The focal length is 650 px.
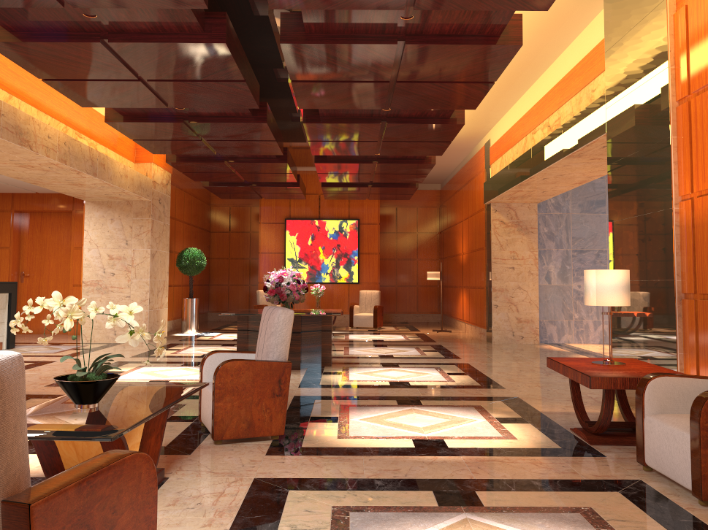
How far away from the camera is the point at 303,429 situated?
517 cm

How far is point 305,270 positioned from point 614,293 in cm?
1270

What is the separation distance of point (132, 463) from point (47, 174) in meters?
8.56

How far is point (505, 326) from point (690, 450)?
912cm

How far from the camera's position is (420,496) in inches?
141

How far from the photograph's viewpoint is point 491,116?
11.6 metres

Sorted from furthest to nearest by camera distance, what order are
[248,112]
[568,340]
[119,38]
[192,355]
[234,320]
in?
[234,320] > [568,340] > [192,355] > [248,112] > [119,38]

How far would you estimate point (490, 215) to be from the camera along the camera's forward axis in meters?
12.6

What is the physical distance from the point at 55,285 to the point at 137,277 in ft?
9.48

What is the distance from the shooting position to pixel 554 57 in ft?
28.0

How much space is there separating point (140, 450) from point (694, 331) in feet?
13.7

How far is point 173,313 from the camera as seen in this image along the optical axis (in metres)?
15.5

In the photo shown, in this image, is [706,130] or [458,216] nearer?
[706,130]

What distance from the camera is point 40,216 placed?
14243mm

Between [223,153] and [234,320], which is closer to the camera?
[223,153]

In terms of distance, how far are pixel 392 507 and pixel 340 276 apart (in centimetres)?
1386

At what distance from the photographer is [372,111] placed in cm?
830

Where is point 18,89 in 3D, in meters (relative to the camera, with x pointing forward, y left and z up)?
(8.11, 4.26, 2.23)

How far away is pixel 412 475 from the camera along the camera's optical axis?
3.96m

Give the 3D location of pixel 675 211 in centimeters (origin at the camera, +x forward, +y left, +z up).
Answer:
(536, -266, 45)

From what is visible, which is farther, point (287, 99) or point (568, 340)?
point (568, 340)

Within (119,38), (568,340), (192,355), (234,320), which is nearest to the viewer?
(119,38)

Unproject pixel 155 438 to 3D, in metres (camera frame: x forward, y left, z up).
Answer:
(3.80, 1.15, -1.01)
